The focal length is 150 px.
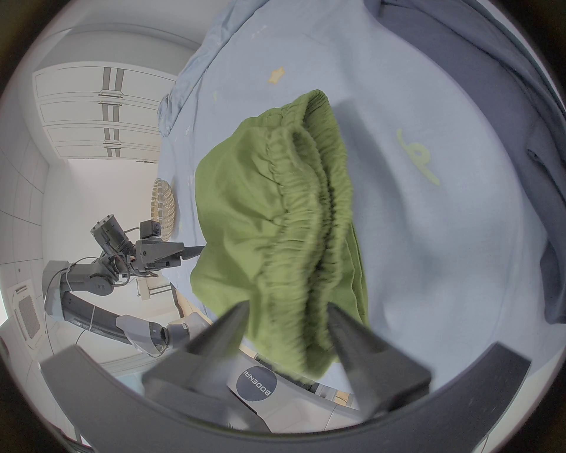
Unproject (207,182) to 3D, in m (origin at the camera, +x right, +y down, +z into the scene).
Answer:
(-0.097, -0.058, 0.180)

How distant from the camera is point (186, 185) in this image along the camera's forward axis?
416 mm

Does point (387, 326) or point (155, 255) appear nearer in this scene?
point (387, 326)

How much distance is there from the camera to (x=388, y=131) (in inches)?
3.93

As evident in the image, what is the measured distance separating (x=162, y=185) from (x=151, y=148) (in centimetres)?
186.3

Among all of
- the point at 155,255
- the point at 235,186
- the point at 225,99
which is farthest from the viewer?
the point at 225,99

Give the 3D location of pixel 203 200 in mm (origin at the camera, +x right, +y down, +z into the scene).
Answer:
(-105, -35, 188)

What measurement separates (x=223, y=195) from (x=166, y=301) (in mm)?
3822

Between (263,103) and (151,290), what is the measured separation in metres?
3.771

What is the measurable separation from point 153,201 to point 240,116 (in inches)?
25.31

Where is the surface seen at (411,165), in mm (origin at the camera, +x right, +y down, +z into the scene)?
(101, -48, 92)

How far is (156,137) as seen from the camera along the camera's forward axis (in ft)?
4.322

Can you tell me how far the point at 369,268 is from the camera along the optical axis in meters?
0.118

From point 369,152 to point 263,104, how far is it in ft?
0.583

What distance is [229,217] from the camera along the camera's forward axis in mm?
155

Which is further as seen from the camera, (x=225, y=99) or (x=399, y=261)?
(x=225, y=99)

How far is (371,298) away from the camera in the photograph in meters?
0.117

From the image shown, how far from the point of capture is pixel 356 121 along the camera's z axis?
0.116 metres

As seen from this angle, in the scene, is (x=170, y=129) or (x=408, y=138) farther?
(x=170, y=129)

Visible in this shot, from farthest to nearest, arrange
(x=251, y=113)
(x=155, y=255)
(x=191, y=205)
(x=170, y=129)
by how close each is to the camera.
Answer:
(x=170, y=129)
(x=191, y=205)
(x=251, y=113)
(x=155, y=255)

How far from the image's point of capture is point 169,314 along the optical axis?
103.21 inches

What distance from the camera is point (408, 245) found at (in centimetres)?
9.8

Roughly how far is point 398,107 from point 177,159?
698 mm
